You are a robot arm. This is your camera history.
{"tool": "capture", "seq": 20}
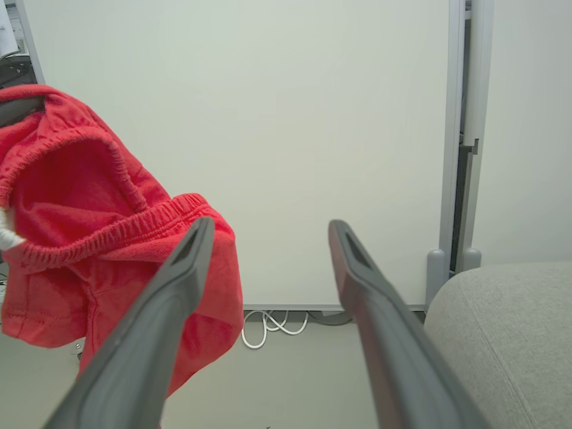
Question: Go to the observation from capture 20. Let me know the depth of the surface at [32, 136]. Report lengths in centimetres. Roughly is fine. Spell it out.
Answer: thirteen centimetres

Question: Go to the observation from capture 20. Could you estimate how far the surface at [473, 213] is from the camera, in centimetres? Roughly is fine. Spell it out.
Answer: sixty-eight centimetres

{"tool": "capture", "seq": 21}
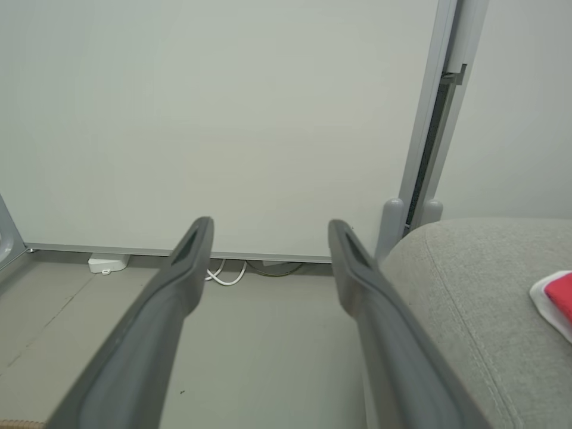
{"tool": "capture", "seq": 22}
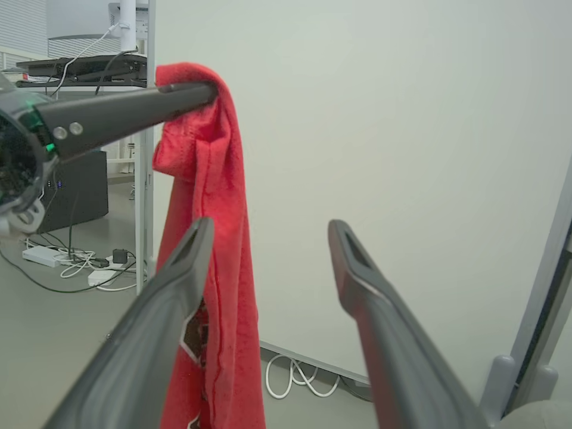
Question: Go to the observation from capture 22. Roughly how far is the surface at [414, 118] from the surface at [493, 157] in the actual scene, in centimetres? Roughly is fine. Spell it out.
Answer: sixteen centimetres

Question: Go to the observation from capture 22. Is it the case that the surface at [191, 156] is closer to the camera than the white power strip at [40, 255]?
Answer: yes

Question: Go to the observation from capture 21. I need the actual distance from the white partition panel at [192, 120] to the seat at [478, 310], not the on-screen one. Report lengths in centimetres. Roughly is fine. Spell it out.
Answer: fifty-four centimetres

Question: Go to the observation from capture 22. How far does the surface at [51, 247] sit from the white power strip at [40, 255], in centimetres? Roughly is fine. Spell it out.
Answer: fifteen centimetres

